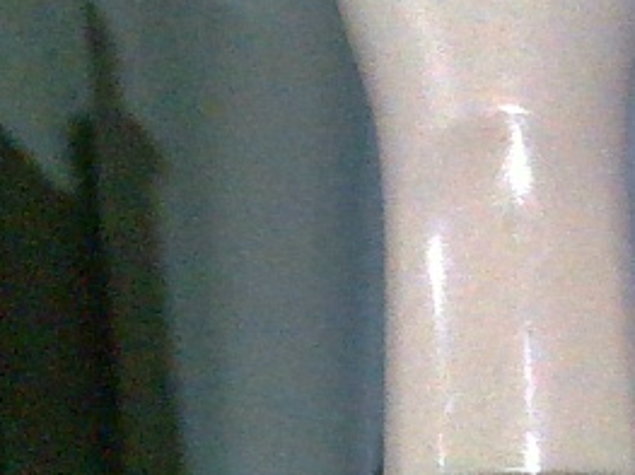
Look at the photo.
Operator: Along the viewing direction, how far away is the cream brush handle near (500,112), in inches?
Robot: 3.3 in from the camera.
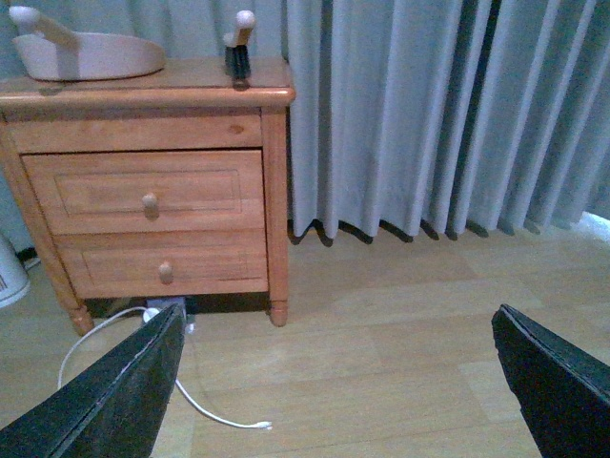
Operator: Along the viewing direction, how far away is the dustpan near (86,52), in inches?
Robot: 22.8 in from the camera.
